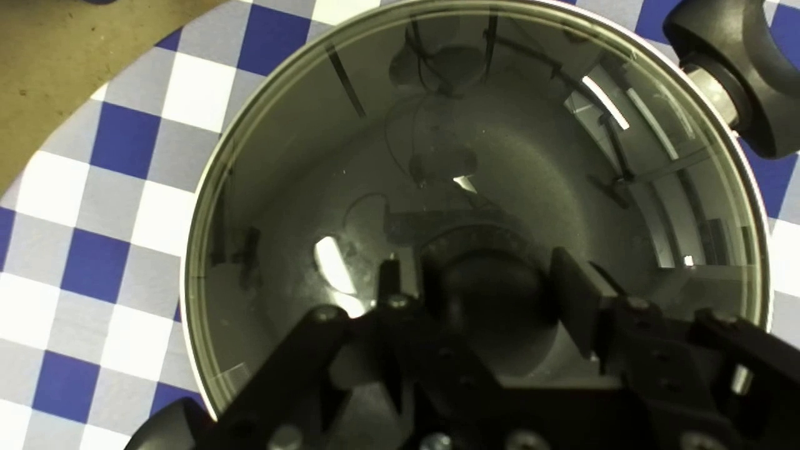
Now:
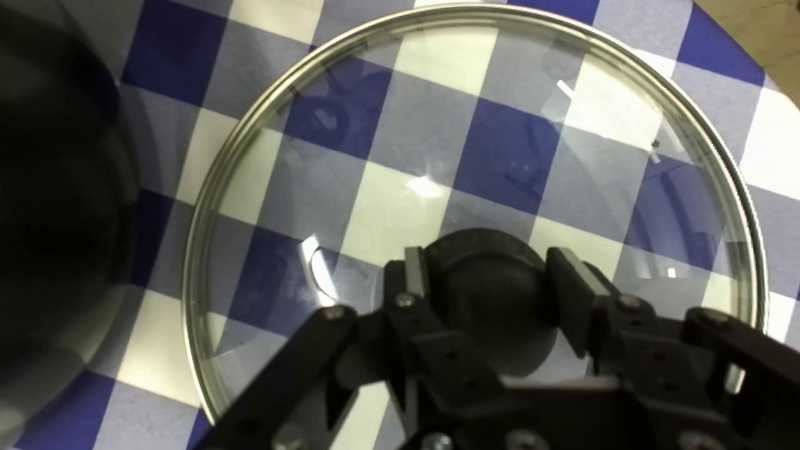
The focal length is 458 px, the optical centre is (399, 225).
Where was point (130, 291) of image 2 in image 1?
hidden
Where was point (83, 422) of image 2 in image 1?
hidden
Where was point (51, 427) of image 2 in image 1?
hidden
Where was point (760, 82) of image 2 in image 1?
out of view
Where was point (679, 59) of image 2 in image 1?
out of view
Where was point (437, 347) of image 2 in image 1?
on the gripper
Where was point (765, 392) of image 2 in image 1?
on the gripper
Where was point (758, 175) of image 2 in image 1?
out of view
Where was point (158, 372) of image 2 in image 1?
hidden
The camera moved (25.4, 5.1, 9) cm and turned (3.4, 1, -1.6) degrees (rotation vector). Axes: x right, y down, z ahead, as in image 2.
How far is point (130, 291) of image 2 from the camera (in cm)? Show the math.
Match in image 1: hidden, so can't triangulate
Estimated depth ≈ 21.2 cm
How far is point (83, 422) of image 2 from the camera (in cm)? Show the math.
Match in image 1: hidden, so can't triangulate
Estimated depth ≈ 21.1 cm
